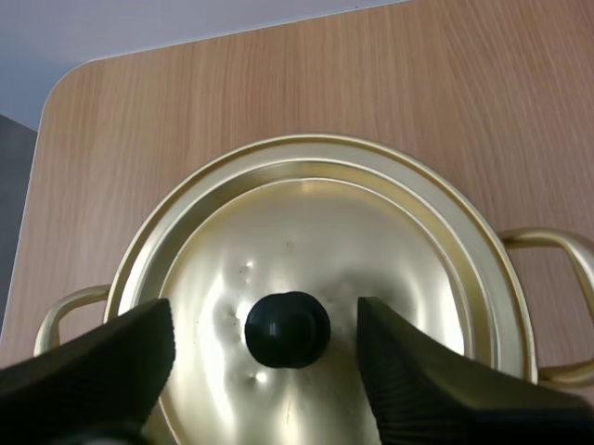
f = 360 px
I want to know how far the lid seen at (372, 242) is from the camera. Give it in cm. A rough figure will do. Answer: 15 cm.
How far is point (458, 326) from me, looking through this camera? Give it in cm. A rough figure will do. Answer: 13 cm.
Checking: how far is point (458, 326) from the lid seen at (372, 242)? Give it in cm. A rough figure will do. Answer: 4 cm.
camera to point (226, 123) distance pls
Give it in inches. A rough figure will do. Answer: 10 in.
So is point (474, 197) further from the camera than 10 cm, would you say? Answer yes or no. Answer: Yes.
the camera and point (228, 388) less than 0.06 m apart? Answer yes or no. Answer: No.
